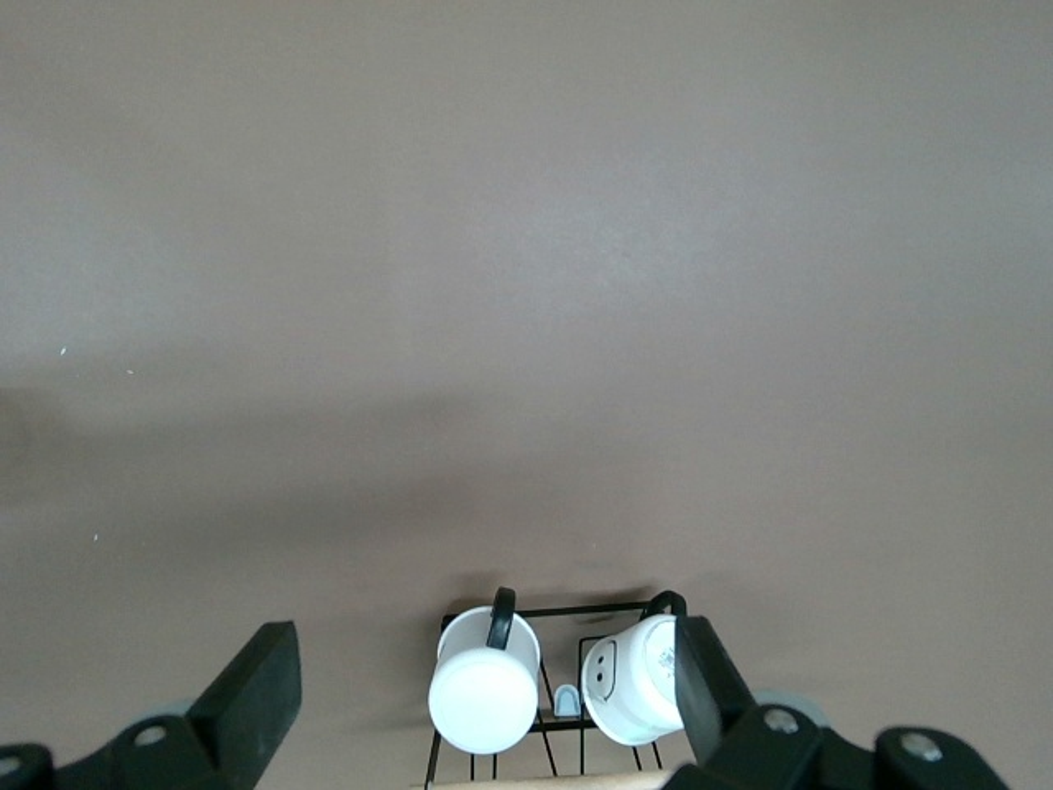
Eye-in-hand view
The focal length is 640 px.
wondering how long the cup at pixel (484, 682) is
(1) 19 mm
(2) 117 mm
(3) 35 mm
(4) 64 mm
2

How wide must the gripper open to fit around the cup at pixel (484, 682)?
(1) 80 mm
(2) 17 mm
(3) 37 mm
1

